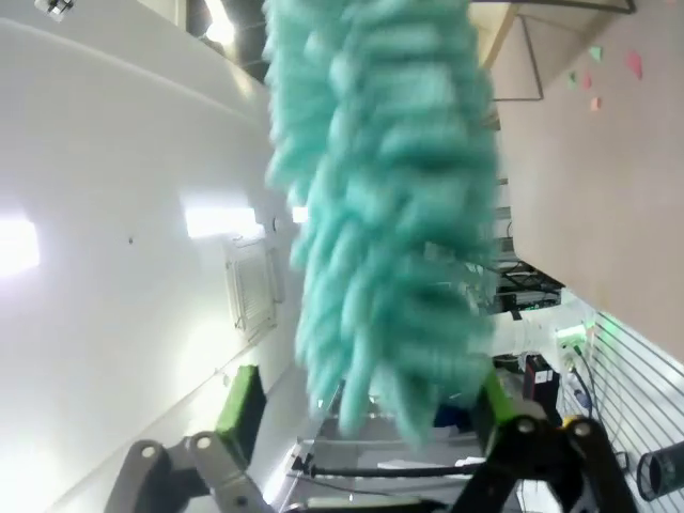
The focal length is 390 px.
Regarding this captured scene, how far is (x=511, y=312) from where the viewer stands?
0.926 m

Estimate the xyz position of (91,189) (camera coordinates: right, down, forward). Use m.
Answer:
(-1.301, -0.384, 1.661)

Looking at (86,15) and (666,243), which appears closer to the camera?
(666,243)

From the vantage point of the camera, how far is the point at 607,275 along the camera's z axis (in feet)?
1.606

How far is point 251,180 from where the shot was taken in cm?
345.4

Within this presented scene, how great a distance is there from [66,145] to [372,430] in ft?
12.852

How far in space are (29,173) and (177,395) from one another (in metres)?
1.565

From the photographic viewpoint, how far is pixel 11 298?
116.2 cm

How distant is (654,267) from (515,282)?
213.4 centimetres

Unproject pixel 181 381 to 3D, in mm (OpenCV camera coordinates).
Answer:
(-1027, 742, 2210)

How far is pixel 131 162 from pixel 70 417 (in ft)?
4.708

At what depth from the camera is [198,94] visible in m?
2.642

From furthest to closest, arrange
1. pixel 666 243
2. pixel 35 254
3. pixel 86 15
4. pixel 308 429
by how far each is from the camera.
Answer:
pixel 308 429 → pixel 86 15 → pixel 35 254 → pixel 666 243

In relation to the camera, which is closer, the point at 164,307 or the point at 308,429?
the point at 164,307

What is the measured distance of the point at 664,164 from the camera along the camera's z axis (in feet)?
1.005

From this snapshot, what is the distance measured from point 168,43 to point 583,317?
9.536 ft

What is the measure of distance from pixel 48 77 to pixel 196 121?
4.438 ft

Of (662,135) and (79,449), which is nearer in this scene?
(662,135)

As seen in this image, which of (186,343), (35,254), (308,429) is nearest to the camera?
(35,254)

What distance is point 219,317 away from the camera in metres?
2.745

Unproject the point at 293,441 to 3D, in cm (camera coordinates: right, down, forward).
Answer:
(-51.6, 185.2, 367.9)

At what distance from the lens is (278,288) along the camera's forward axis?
3813 mm

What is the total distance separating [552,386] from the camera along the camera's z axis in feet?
6.012
